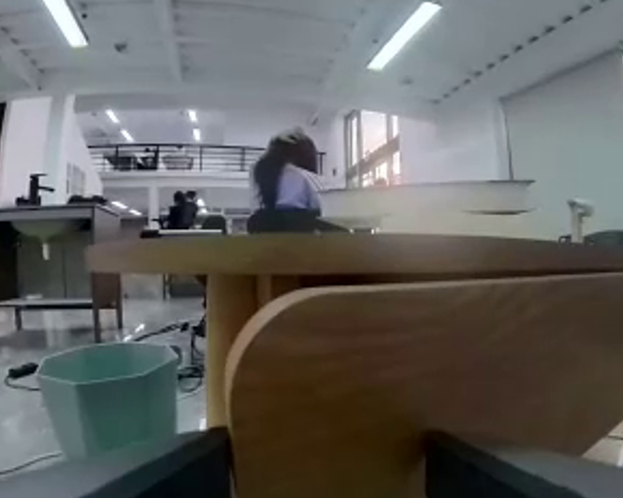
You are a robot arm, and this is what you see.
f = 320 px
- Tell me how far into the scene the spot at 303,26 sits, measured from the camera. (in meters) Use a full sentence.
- The camera is separated from the spot at 303,26 by 3.16m.
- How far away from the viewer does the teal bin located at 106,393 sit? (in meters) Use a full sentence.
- The depth of the teal bin located at 106,393 is 0.37m.
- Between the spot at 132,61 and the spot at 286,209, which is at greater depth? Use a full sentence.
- Measured from the camera, the farther of the spot at 132,61 and the spot at 286,209 is the spot at 132,61.
